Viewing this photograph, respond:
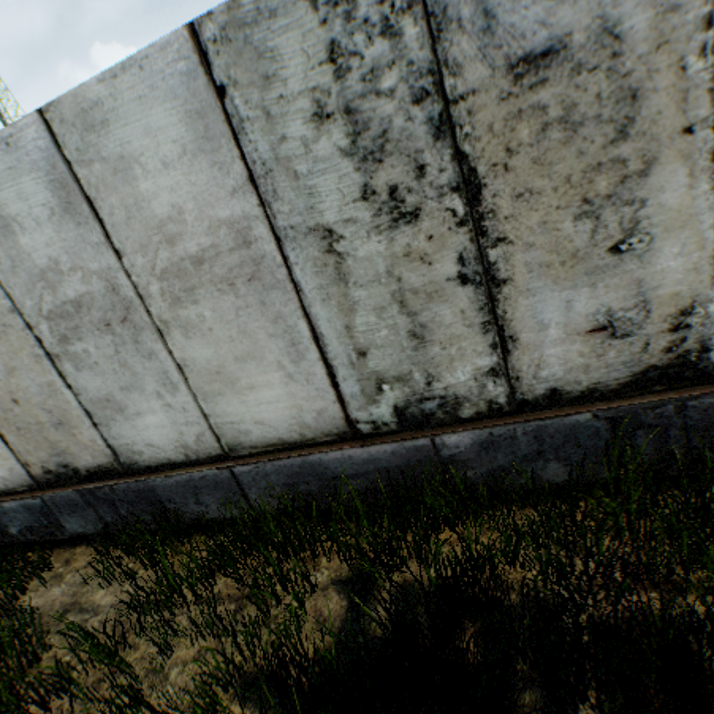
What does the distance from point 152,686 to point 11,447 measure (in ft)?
9.50

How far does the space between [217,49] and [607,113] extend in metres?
2.15

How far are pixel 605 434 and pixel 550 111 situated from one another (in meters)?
2.11

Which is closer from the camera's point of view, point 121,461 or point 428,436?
point 428,436

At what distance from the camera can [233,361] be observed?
155 inches

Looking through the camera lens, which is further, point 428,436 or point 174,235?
point 428,436

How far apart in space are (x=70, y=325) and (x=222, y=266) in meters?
1.54

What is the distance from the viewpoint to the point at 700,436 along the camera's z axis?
3.51m

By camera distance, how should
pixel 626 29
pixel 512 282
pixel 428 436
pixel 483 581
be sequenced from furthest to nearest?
1. pixel 428 436
2. pixel 483 581
3. pixel 512 282
4. pixel 626 29

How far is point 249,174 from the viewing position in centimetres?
326

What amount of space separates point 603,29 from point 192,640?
4654 millimetres

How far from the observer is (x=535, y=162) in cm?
297

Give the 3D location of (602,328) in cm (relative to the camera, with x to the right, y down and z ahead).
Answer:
(153, -16, 333)

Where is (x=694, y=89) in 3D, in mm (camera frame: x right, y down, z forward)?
(1640, -1299, 2719)

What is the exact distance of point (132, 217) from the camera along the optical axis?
352 cm

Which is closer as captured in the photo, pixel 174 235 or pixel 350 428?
pixel 174 235

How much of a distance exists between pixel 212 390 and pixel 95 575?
2.24 meters

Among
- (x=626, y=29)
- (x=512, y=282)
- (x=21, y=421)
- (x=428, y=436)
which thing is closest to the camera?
(x=626, y=29)

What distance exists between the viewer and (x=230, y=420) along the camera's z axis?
422cm

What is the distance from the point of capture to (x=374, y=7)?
2.76m

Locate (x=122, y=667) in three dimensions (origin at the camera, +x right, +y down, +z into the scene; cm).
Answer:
(-171, 226, 343)

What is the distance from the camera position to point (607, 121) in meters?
2.83

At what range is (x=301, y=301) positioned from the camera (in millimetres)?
3599
